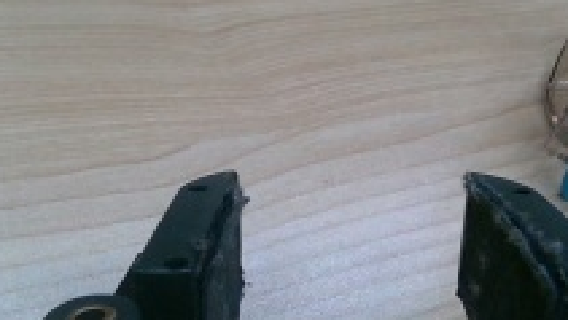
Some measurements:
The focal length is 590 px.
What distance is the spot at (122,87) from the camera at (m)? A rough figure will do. About 0.18 m.
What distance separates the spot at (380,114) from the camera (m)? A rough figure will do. About 0.19 m.
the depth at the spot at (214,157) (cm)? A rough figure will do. About 17 cm.
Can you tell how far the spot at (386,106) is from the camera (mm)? About 197 mm.
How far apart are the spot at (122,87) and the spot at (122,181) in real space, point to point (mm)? About 36 mm.
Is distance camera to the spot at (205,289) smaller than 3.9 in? Yes.
